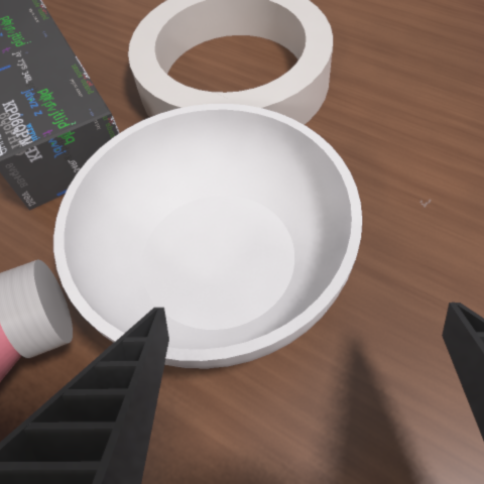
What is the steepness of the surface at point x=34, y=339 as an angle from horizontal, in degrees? 70
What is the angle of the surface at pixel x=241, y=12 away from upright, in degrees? 0
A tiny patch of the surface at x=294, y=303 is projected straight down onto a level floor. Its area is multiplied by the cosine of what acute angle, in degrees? 42
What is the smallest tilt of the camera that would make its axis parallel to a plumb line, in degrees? 32
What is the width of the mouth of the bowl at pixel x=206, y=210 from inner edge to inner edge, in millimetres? 101
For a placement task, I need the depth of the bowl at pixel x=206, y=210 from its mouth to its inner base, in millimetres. 33
